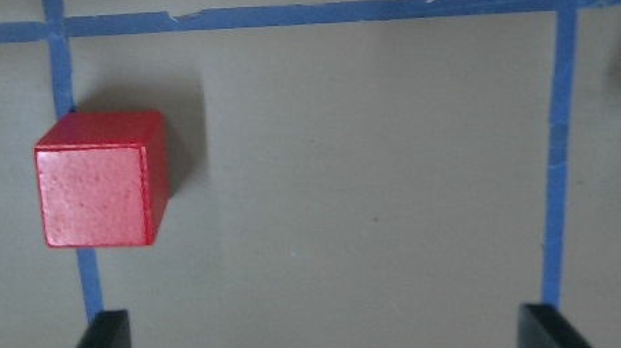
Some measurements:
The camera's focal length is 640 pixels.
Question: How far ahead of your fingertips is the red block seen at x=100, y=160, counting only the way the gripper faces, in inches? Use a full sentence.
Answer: The approach depth from the fingertips to the red block seen at x=100, y=160 is about 4.5 in.

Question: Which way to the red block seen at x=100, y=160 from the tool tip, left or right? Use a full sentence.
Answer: In the photo, the red block seen at x=100, y=160 is found to the left of the gripper.

